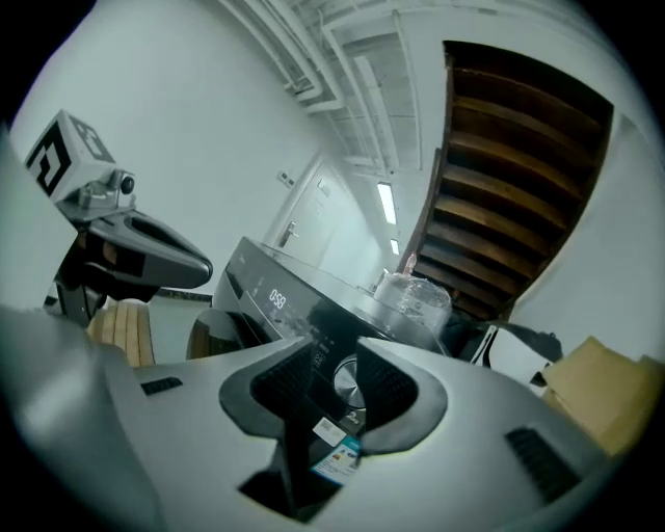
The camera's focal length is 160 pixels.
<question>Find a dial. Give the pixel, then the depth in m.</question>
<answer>column 346, row 387, 0.150 m</answer>
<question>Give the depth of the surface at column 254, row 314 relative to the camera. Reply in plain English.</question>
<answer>The depth is 0.276 m.</answer>
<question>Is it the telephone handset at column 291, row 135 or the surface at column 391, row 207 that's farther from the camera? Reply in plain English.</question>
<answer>I can't tell, because I don't see any telephone handset.</answer>
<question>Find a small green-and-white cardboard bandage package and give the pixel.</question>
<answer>This photo doesn't show any small green-and-white cardboard bandage package.</answer>
